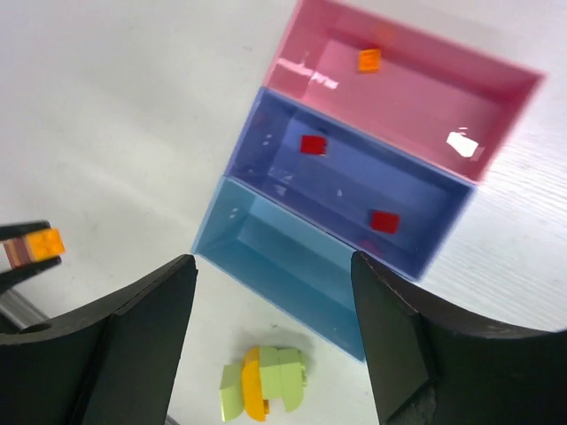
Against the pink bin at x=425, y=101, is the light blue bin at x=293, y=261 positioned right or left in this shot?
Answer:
Left
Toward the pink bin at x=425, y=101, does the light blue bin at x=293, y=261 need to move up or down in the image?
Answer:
Up
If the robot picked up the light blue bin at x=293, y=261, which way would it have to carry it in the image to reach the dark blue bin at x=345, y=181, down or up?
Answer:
Up
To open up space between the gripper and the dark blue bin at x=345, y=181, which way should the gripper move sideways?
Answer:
Left
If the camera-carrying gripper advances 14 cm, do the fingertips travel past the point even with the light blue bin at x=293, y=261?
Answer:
Yep
